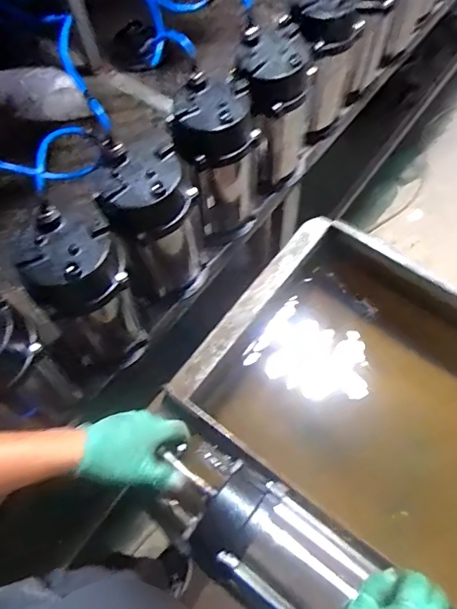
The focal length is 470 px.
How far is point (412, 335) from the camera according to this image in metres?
1.145

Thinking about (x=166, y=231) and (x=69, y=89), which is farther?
(x=69, y=89)

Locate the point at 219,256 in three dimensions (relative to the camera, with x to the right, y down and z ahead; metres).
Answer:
(-0.016, -0.086, 0.840)

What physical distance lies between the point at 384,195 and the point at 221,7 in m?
1.023

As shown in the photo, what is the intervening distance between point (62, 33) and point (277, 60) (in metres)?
0.324

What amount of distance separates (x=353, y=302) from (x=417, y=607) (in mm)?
718

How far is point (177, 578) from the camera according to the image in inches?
48.12

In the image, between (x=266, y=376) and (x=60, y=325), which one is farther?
(x=266, y=376)

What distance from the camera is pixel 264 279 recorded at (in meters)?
0.810

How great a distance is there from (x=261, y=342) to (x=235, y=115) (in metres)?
0.399

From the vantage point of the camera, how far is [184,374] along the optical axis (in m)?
0.734

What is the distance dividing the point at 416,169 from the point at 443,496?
1.375m

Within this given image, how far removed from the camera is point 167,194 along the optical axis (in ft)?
1.964

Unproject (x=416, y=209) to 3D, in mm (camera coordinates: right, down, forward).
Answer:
(712, -361, 1785)

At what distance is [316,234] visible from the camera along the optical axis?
34.05 inches

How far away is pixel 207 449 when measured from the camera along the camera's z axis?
0.701 metres

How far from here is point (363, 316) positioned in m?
1.118

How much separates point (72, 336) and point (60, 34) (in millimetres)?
465

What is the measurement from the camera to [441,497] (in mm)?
852

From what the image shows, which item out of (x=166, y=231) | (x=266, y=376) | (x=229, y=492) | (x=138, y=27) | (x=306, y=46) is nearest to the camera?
(x=229, y=492)

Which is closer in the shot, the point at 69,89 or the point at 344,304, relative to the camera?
the point at 69,89

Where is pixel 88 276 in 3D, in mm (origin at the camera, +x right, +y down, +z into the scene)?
(-161, -33, 544)

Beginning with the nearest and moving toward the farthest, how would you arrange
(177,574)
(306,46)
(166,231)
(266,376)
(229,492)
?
(229,492) → (166,231) → (306,46) → (266,376) → (177,574)
